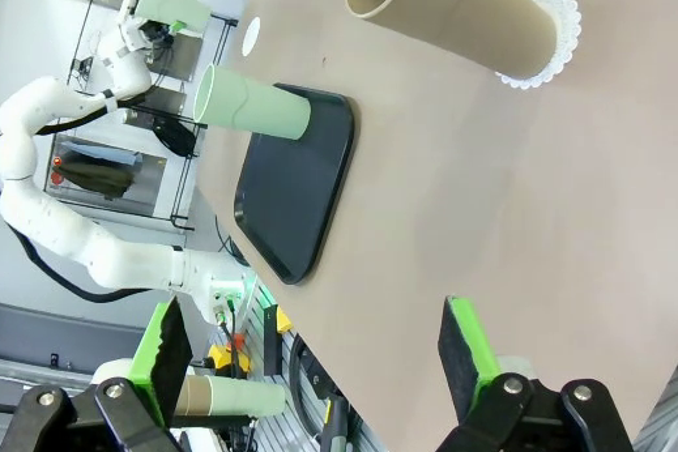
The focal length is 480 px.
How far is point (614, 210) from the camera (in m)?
0.27
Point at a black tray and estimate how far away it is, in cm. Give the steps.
Location: (291, 179)
Edges: (266, 259), (318, 90)
Apparent span = √((318 − 266)² + (259 − 90)²) = 177 px
Physical span ≈ 26.4 cm
Depth = focal length × physical span ÷ apparent span = 480 × 26.4 ÷ 177 = 71.6 cm
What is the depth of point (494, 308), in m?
0.34
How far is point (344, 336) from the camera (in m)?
0.51
